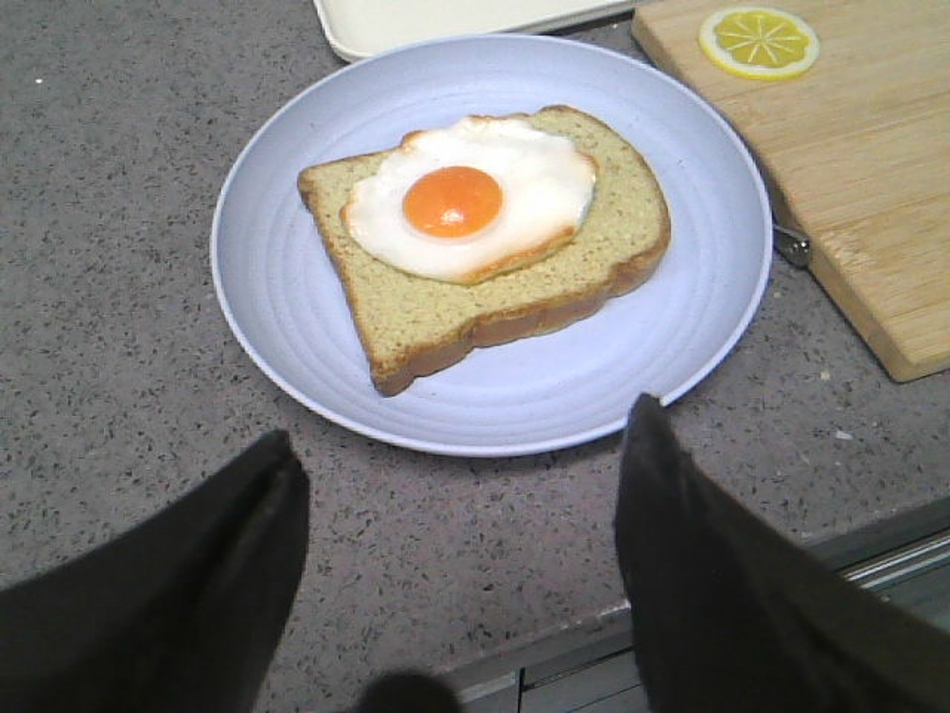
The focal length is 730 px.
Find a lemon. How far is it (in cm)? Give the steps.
Pixel: (757, 43)
Edges: (698, 38), (818, 48)
Apparent span = √((818 - 698)² + (48 - 38)²) = 120 px
Actual span ≈ 5.8 cm
Distance = focal length × actual span / apparent span = 730 × 5.8 / 120 = 35.3 cm
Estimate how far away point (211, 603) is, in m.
0.081
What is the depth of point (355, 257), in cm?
29.6
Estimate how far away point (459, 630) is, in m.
0.234
